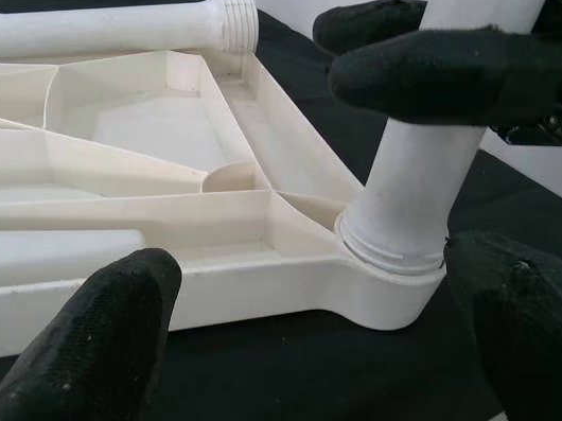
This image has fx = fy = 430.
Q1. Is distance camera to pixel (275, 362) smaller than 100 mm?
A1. No.

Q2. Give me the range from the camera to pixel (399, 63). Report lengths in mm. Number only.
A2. 129

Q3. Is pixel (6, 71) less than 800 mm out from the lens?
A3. Yes.

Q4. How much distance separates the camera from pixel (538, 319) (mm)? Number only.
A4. 68

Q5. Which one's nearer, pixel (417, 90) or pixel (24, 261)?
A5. pixel (417, 90)

